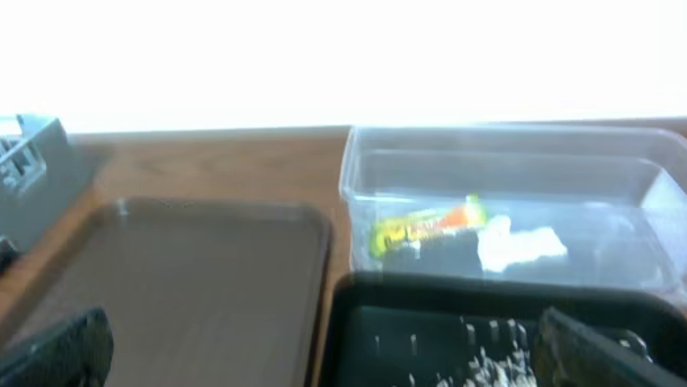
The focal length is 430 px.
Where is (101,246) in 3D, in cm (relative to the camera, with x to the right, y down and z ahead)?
(-27.9, 6.2, 47.5)

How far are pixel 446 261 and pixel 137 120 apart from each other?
1.773 feet

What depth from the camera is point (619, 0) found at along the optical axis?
554 mm

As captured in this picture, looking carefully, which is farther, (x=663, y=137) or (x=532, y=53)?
(x=532, y=53)

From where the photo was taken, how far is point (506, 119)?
25.85 inches

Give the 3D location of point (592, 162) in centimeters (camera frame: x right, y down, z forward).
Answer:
(25.6, -3.2, 45.6)

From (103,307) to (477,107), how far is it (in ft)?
1.81

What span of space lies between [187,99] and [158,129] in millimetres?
83

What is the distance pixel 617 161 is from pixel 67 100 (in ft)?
2.51

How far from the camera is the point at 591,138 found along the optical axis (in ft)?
1.45

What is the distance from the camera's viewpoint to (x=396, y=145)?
1.515ft

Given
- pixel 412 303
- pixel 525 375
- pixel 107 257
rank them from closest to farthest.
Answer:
1. pixel 525 375
2. pixel 412 303
3. pixel 107 257

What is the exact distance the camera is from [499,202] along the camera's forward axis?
481mm

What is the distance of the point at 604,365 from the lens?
0.08m

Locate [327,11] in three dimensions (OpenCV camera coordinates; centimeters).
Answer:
(-2.3, -24.5, 56.9)

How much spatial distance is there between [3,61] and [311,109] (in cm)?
48.5

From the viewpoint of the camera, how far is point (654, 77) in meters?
0.61

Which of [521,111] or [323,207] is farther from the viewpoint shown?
[521,111]

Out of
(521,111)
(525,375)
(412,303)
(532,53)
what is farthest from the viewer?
(521,111)

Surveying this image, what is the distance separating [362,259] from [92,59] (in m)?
0.52

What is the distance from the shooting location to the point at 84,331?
0.08m

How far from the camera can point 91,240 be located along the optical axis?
0.48 m
